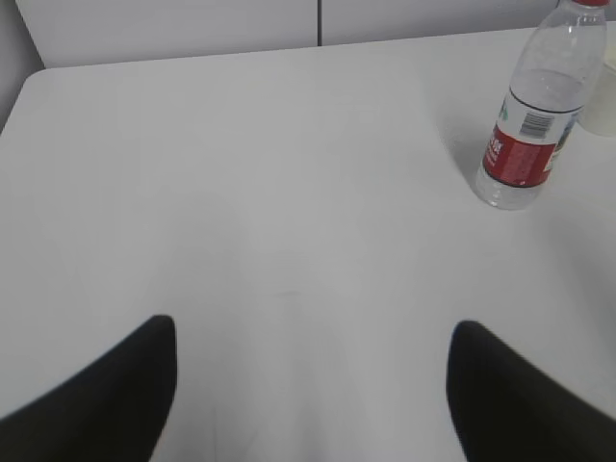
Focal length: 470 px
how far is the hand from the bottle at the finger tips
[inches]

13.5

